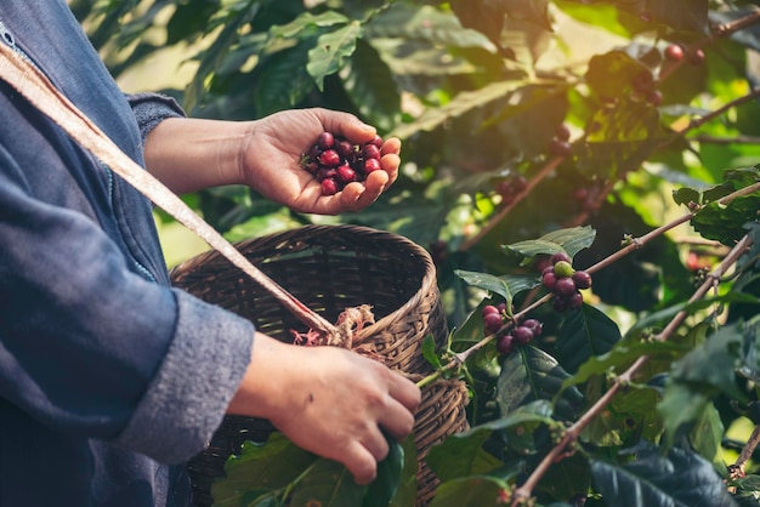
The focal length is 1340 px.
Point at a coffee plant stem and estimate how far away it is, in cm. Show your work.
Location: (603, 265)
Edges: (417, 383), (759, 189)
Apparent size = √((759 − 417)² + (383 − 189)²) = 393 px
Physical size ≈ 37.6 cm
Depth = focal length × physical size / apparent size = 1340 × 37.6 / 393 = 128.2 cm
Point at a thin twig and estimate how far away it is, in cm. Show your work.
Location: (622, 379)
Edges: (512, 505), (748, 238)
Apparent size = √((748 − 512)² + (505 − 238)²) = 356 px
Physical size ≈ 30.8 cm
Depth = focal length × physical size / apparent size = 1340 × 30.8 / 356 = 115.9 cm
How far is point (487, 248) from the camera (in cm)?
186.7
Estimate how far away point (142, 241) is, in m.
1.290
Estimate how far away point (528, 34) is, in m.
1.857
